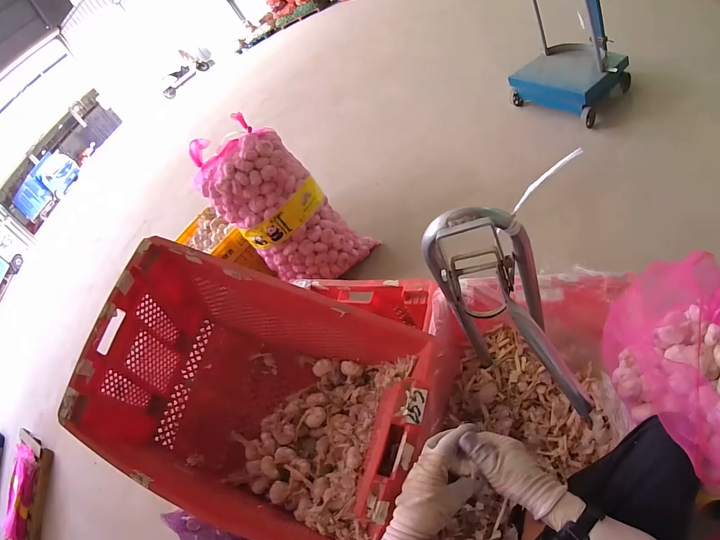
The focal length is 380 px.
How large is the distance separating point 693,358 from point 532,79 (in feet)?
4.983

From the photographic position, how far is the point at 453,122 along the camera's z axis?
190.6 centimetres

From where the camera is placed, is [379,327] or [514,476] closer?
[514,476]

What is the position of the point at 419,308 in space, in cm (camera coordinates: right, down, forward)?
(13.0, 8.5, 82.0)

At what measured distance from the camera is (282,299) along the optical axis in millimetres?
708

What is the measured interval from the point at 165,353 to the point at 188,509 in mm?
432

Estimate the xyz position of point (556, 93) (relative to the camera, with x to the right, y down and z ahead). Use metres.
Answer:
(0.848, -0.804, 1.374)

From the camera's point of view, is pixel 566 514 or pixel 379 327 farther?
pixel 379 327

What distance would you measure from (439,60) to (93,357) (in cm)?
263.3

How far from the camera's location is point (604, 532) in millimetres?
263

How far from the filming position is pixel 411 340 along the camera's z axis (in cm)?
65.4

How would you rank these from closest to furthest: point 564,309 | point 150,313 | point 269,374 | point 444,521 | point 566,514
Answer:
point 566,514 < point 444,521 < point 564,309 < point 150,313 < point 269,374

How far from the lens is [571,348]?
0.693m

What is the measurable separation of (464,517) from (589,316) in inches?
18.27

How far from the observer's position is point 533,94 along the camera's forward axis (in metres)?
1.482

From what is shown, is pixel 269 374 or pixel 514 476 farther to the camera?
pixel 269 374

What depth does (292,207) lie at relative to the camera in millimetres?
1202

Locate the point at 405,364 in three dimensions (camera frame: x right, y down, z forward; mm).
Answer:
(88, 186, 722)

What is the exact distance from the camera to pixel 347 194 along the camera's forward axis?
2016mm

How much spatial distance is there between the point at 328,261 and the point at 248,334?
17.89 inches

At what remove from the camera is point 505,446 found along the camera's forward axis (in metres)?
0.382

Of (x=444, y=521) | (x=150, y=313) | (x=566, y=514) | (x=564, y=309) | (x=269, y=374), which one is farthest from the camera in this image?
(x=269, y=374)

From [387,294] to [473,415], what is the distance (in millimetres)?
346
